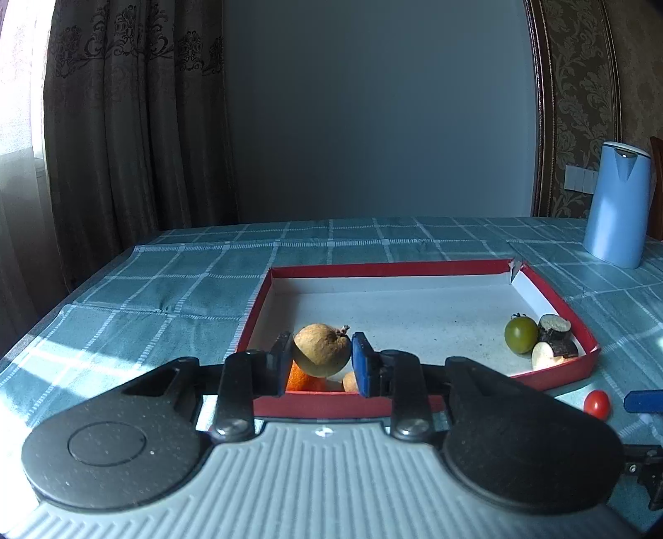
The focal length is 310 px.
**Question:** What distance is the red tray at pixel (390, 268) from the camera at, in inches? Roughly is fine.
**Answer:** 14 in from the camera.

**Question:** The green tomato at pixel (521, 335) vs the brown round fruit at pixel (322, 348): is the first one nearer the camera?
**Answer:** no

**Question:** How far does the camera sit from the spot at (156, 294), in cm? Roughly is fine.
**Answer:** 37 cm, roughly.

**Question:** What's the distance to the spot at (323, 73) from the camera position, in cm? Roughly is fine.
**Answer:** The spot at (323, 73) sits about 103 cm away.

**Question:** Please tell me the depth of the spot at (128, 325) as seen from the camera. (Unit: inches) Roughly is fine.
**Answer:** Depth: 12 in.

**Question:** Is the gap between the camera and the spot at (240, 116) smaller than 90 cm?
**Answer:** no

